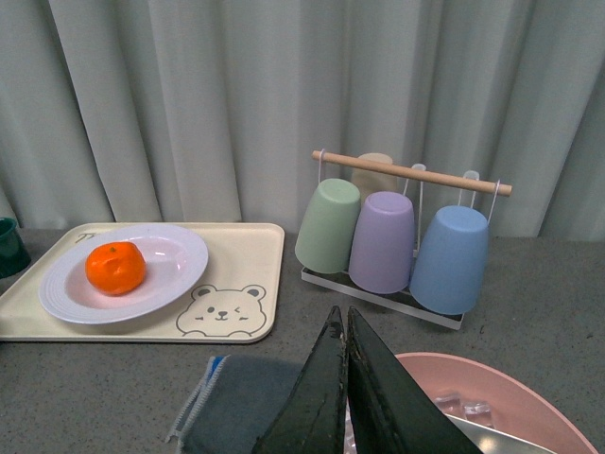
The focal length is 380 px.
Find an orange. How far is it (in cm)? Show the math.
Location: (116, 268)
Opposite edges: (107, 244), (124, 293)
Size in the image = √((124 - 107)² + (293 - 244)²) = 52 px
True size ≈ 7.2 cm
Distance from the camera = focal length × true size / size in the image = 380 × 7.2 / 52 = 52.6 cm
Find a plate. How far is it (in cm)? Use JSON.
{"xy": [175, 260], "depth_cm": 59.1}
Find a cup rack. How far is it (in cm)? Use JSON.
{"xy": [423, 174], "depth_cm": 47.9}
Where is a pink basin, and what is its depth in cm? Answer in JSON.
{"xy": [492, 398], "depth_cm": 30.5}
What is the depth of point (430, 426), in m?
0.062
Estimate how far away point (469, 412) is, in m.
0.299
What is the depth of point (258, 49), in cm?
52.7
